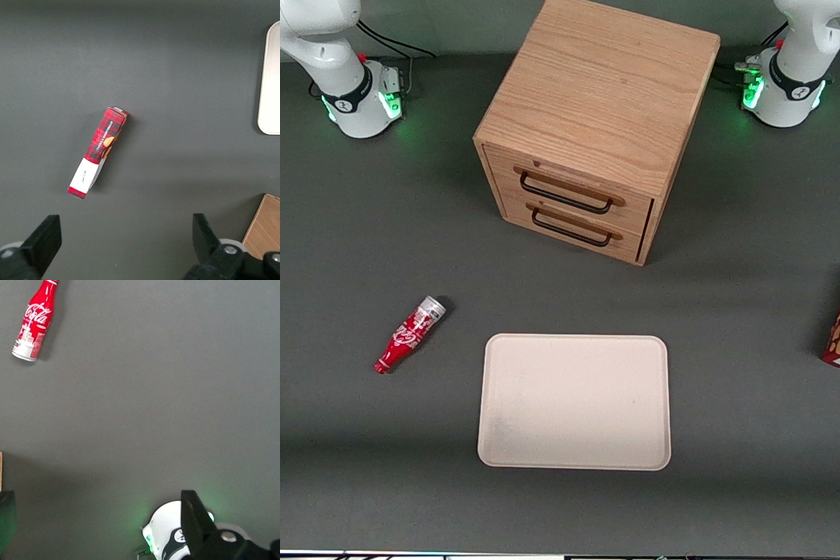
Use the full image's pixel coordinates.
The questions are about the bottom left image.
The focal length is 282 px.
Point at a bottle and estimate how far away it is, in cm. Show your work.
Location: (36, 315)
Opposite edges: (25, 310), (51, 319)
Apparent size = √((51 - 25)² + (319 - 310)²) = 28 px
True size ≈ 5.2 cm
Distance from the camera = focal length × true size / apparent size = 282 × 5.2 / 28 = 52.4 cm
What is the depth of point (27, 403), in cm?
65.6
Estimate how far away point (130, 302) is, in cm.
60.6
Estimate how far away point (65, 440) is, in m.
0.681
